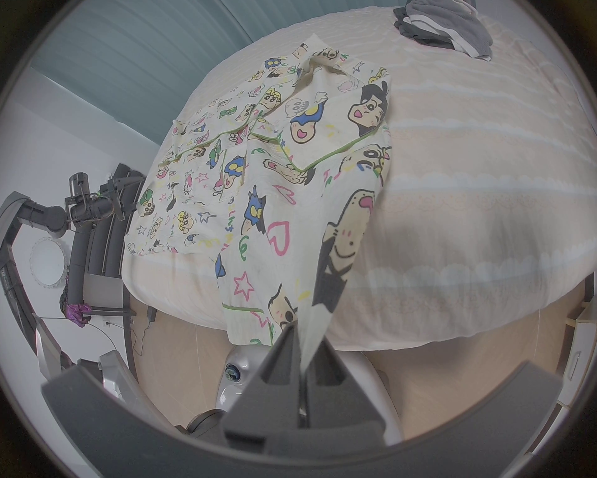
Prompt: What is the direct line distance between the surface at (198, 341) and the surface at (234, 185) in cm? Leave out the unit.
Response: 97.7

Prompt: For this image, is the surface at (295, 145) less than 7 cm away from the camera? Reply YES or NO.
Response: NO.

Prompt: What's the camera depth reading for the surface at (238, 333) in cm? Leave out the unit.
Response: 13.7

